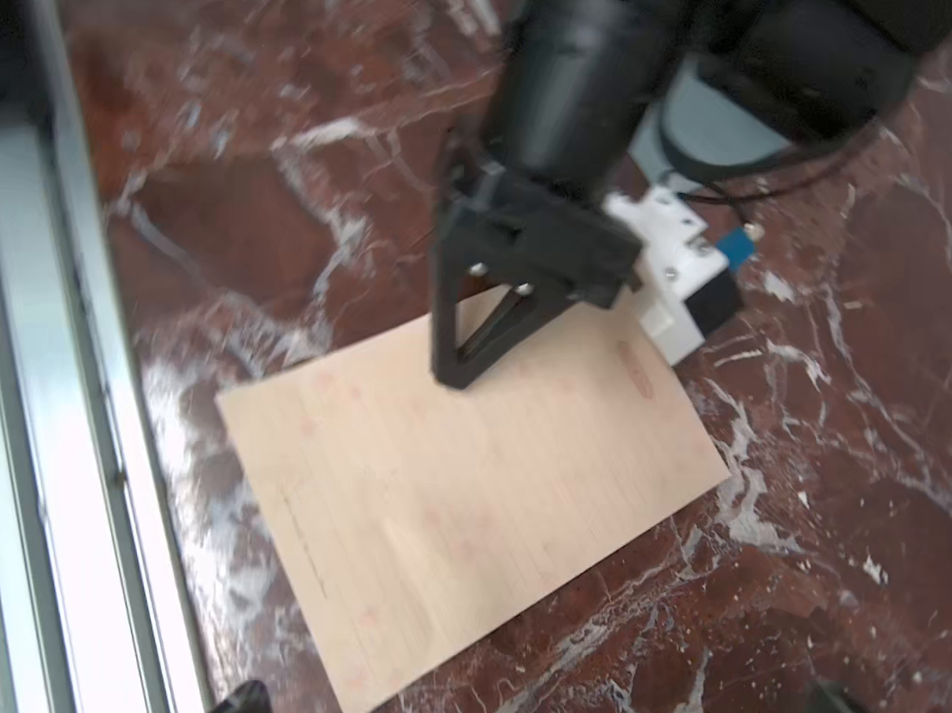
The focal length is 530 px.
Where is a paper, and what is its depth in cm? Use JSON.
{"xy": [438, 500], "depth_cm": 24.7}
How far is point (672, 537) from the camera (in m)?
0.27
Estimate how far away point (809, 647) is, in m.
0.27
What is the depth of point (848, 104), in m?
0.19
